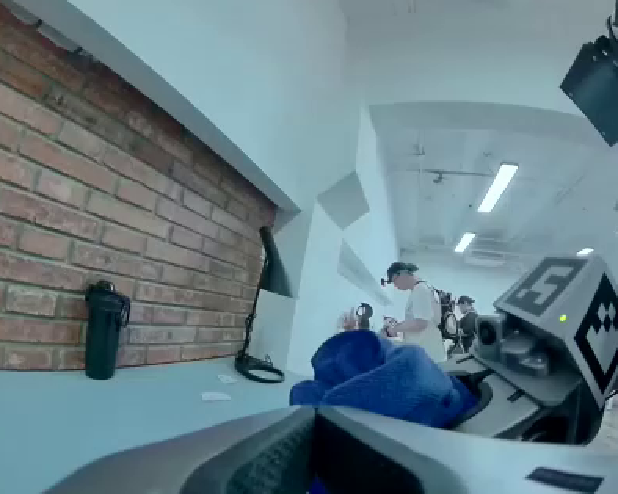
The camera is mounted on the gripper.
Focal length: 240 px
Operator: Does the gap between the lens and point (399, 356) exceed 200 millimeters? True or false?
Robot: false
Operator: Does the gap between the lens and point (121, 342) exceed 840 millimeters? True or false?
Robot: false
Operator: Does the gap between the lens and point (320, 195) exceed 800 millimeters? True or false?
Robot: true
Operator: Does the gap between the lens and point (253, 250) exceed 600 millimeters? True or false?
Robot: true
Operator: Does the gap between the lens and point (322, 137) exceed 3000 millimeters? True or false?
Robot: false
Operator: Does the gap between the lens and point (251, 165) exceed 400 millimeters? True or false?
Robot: true
